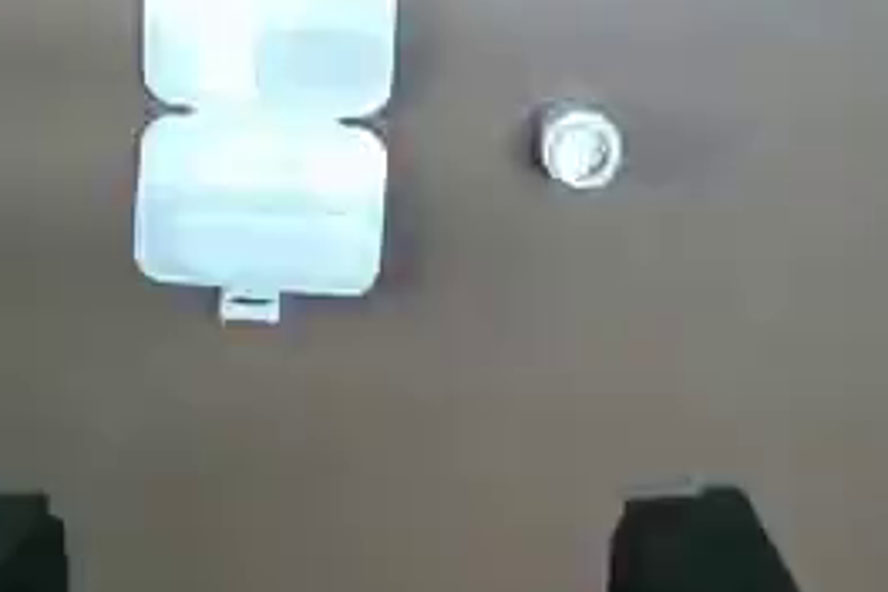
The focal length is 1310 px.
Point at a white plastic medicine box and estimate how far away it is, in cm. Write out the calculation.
Pixel: (267, 31)
Endpoints: (148, 125), (373, 135)
Size in the image = sqrt((373 - 148)^2 + (135 - 125)^2) = 225 px
Actual size: about 10.0 cm
Distance from the camera = focal length * actual size / size in the image = 1310 * 10.0 / 225 = 58.2 cm
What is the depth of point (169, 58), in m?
0.574
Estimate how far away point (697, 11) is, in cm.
58.1
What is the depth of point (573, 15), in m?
0.583
